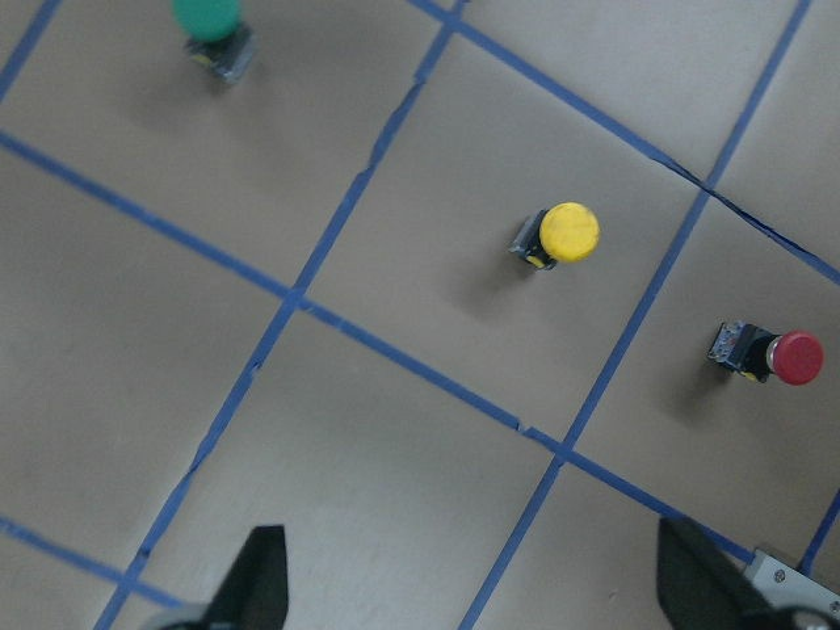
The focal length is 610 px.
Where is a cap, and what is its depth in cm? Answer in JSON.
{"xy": [570, 230], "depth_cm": 38.9}
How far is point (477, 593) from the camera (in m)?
0.467
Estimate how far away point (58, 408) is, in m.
0.416
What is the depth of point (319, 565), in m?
0.448
